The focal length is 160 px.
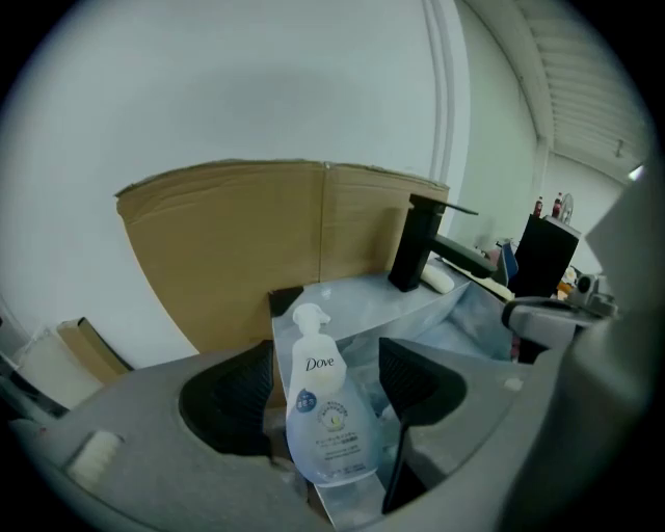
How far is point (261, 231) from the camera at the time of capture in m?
0.20

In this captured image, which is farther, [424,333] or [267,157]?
[424,333]

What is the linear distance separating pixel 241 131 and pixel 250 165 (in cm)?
5.9

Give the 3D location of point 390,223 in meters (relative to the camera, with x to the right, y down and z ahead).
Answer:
(0.112, -0.078, 0.281)

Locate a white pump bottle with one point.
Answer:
[324,410]

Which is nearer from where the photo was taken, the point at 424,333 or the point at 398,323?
the point at 398,323

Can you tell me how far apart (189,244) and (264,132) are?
184 mm

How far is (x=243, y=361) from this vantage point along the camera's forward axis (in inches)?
2.43

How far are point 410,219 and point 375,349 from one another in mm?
232

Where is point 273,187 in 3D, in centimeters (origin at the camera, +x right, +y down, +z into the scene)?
(-7.4, -10.0, 18.4)

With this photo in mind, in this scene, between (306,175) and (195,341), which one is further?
(195,341)

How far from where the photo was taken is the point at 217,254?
194 mm

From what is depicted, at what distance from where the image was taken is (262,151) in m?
0.18

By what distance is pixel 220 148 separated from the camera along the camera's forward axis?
0.15 metres

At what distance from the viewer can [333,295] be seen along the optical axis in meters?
0.26

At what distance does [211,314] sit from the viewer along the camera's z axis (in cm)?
23.4

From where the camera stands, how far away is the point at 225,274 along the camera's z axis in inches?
8.38

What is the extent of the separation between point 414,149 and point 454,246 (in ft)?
0.74
